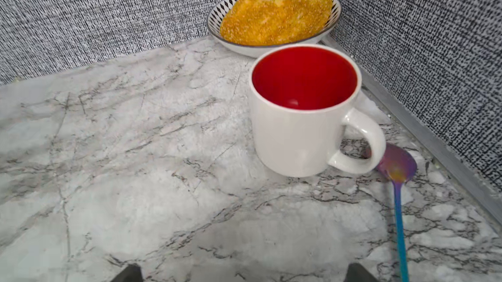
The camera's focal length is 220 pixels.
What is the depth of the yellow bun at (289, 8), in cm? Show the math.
Actual size ≈ 16.1 cm
Endpoints: (221, 21), (333, 1)
Size in the image = √((333 - 221)² + (21 - 1)²) = 114 px
Depth = focal length · actual size / size in the image = 220 · 16.1 / 114 = 31.1 cm
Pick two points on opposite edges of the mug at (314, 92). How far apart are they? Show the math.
Actual size ≈ 10.6 cm
Endpoints: (310, 44), (321, 171)
Size in the image = √((321 - 310)² + (171 - 44)²) = 127 px
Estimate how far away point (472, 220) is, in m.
0.170
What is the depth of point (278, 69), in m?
0.208
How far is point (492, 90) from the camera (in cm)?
22.1
